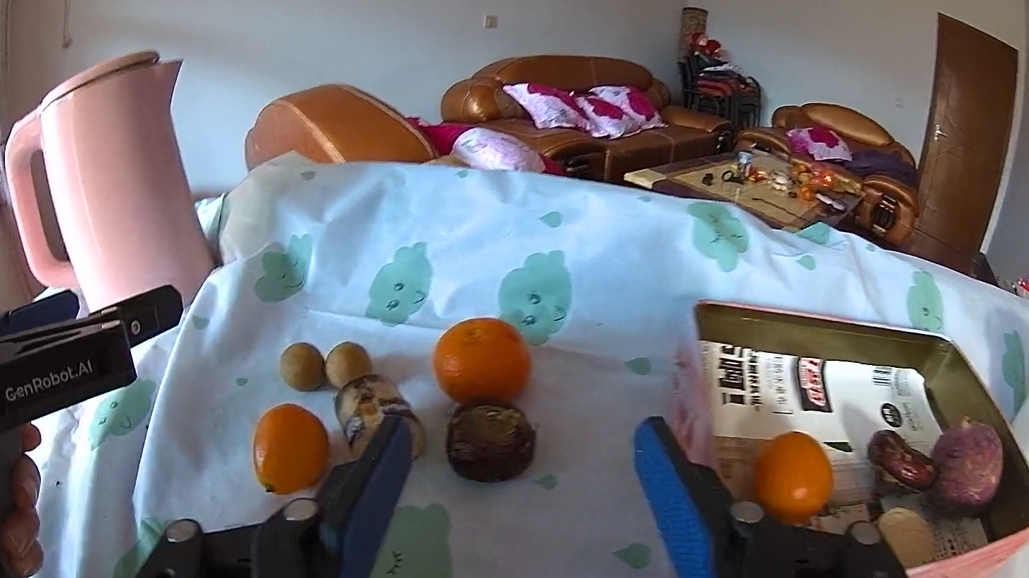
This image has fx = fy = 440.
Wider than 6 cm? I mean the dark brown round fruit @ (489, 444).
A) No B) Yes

A

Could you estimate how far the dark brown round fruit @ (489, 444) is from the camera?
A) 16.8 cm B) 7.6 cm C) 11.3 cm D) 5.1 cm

A

